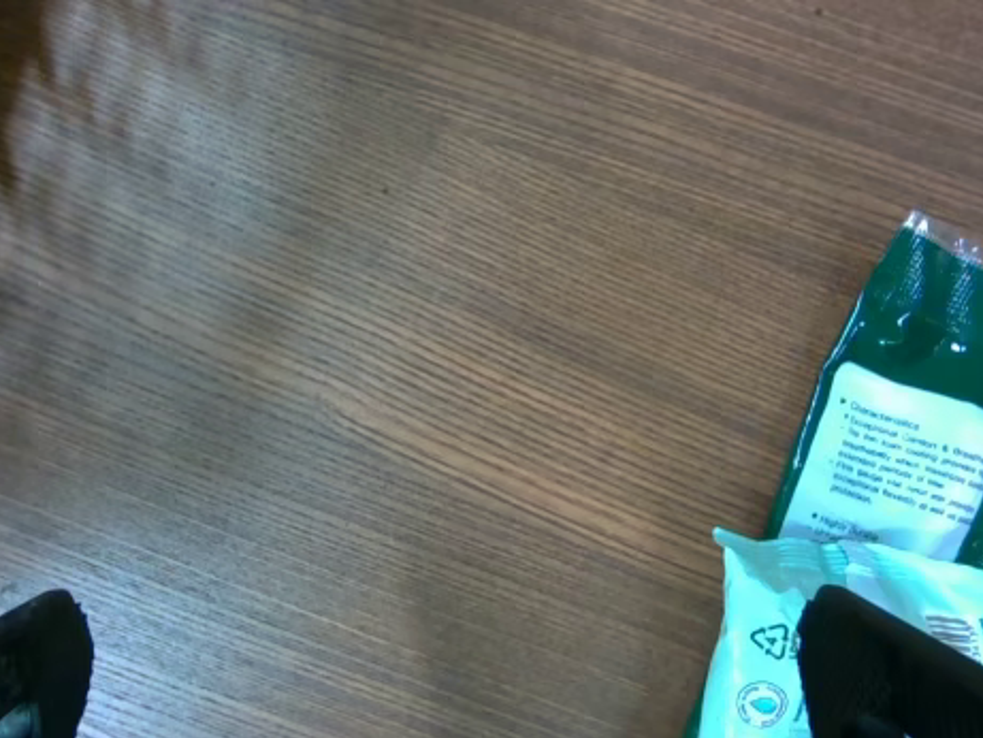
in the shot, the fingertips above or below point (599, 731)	above
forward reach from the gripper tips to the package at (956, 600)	7.0 centimeters
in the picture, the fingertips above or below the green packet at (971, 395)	below
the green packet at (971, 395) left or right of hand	right
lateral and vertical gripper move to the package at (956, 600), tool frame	right: 13.7 centimeters and down: 6.1 centimeters
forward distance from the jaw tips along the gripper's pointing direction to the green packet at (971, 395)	10.8 centimeters
